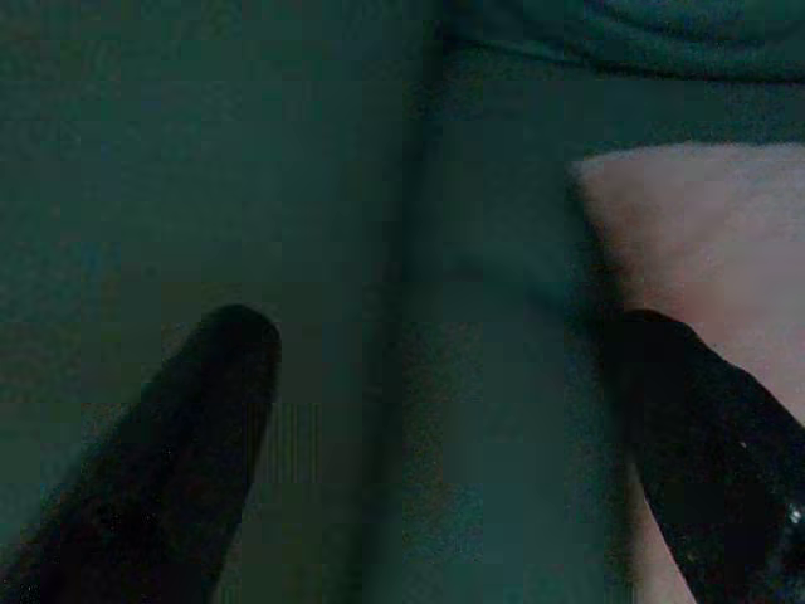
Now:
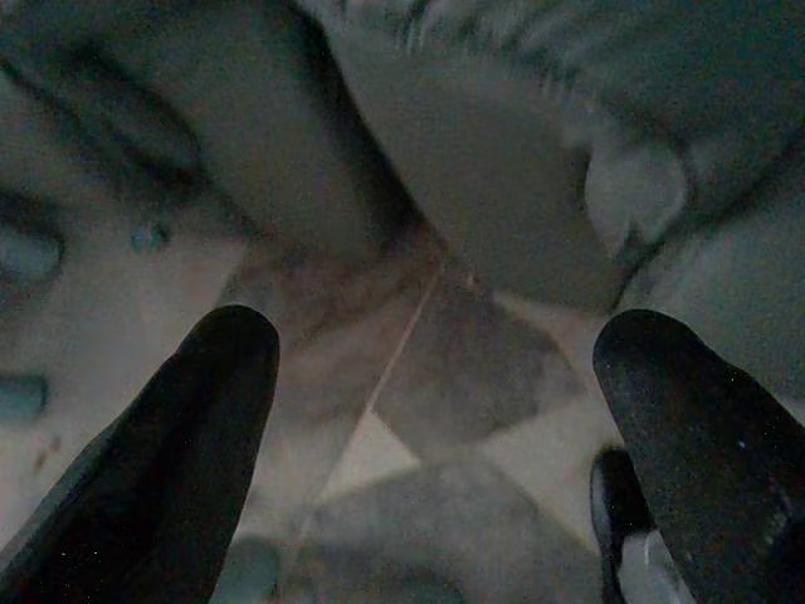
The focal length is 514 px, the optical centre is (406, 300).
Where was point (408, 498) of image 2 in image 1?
out of view
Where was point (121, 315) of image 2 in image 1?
out of view
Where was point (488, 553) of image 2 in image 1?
out of view
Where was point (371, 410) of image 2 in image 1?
out of view
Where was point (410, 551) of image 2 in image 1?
out of view
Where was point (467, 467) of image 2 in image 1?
out of view
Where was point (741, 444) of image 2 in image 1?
on the gripper
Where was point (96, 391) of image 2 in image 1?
out of view
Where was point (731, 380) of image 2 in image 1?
on the gripper
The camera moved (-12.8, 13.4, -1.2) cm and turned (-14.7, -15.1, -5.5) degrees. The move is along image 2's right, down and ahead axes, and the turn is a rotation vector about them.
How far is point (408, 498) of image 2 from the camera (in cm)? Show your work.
In image 1: out of view, so can't triangulate
Estimated depth: about 66.1 cm
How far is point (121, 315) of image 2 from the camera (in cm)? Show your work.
In image 1: out of view, so can't triangulate
Estimated depth: about 85.5 cm
